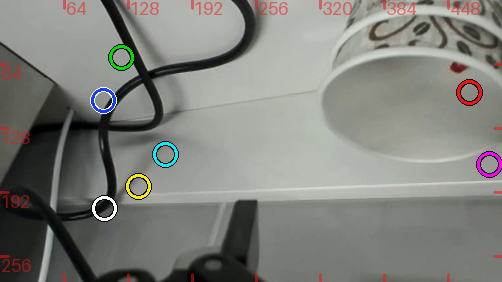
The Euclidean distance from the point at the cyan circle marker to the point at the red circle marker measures thirty-five centimetres.
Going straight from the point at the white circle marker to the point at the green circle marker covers sixteen centimetres.
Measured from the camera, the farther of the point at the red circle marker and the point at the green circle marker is the point at the green circle marker.
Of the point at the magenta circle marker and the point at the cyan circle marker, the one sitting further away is the point at the cyan circle marker.
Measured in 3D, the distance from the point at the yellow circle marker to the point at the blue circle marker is twelve centimetres.
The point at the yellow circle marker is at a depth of fifty-one centimetres.
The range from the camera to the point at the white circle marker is fifty-two centimetres.
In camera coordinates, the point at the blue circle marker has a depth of fifty-six centimetres.
